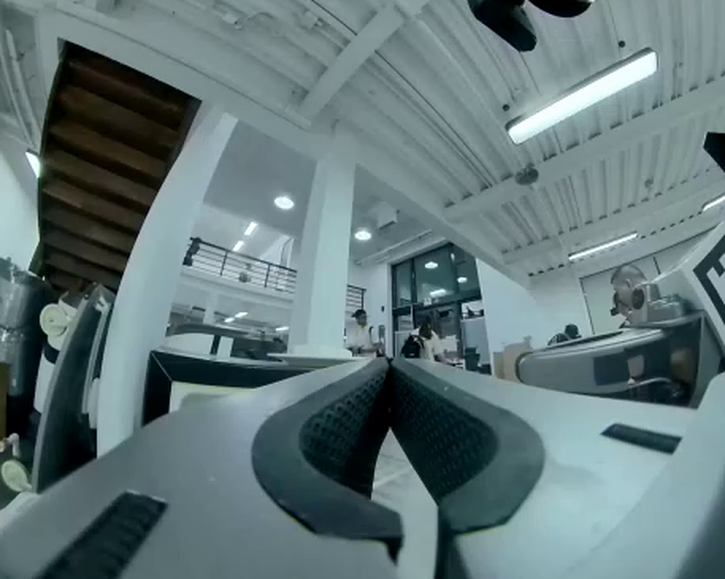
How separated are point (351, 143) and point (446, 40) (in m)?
0.99

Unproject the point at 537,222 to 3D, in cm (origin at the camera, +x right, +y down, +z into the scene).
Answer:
(246.5, -87.0, 278.5)

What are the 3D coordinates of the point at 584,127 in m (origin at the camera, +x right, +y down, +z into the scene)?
(1.961, -1.354, 1.285)

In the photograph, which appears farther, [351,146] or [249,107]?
[351,146]

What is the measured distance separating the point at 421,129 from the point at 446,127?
207mm

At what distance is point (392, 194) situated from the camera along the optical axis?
204.9cm

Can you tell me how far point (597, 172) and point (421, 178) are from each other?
6.798ft

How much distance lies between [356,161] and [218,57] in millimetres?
1195

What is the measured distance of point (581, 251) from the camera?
297.5cm

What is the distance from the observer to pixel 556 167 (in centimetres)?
164.7

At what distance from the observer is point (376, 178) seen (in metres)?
1.85

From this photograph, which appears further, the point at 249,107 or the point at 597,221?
the point at 597,221

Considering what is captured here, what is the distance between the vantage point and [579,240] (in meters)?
2.82

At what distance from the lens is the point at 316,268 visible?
1.25 m

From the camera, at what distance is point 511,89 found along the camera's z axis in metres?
1.14

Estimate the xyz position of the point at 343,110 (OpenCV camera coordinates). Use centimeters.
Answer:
(-16.9, -132.5, 148.2)

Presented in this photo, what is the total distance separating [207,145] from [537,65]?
223.6cm

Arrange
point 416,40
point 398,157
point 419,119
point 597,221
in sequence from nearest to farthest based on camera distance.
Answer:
point 416,40 → point 419,119 → point 398,157 → point 597,221

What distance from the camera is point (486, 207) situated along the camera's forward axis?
7.353 feet

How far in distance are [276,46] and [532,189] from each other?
2.49 metres

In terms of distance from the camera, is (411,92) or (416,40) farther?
(411,92)

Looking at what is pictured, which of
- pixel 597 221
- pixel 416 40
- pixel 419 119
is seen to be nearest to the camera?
pixel 416 40

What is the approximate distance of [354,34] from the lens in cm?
92.5
